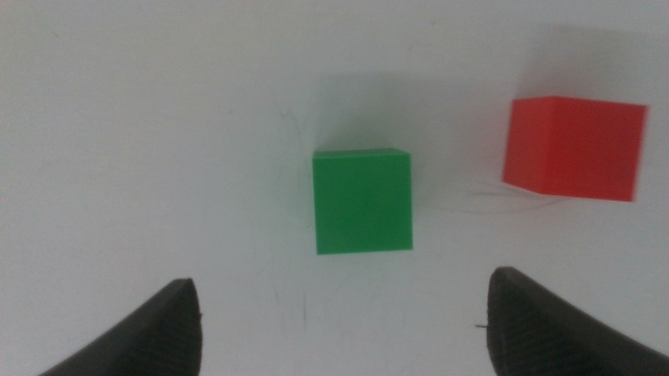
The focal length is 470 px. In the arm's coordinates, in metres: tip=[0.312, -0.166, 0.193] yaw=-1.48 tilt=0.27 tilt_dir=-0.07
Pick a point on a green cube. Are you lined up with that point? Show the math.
Green cube: at (361, 177)
Going straight down, the gripper lands at: (336, 221)
Gap right in the image ≈ 0.013 m
Gap up in the image ≈ 0.022 m
Image right, in the arm's axes = (cos(yaw), sin(yaw)) = (cos(-1.48), sin(-1.48)) = (0.091, -0.996)
Image up, in the arm's axes = (-sin(yaw), cos(yaw)) = (0.996, 0.091)
Move = gap right × image right + gap up × image up = 0.013 × (0.091, -0.996) + 0.022 × (0.996, 0.091) = (0.023, -0.011) m
Target = tip + move = (0.312, -0.166) + (0.023, -0.011) = (0.335, -0.177) m
Length of the move = √(0.023² + (-0.011)²) = 0.025 m
Lined up (within 0.02 m)? 0.025 ≥ 0.02, so no
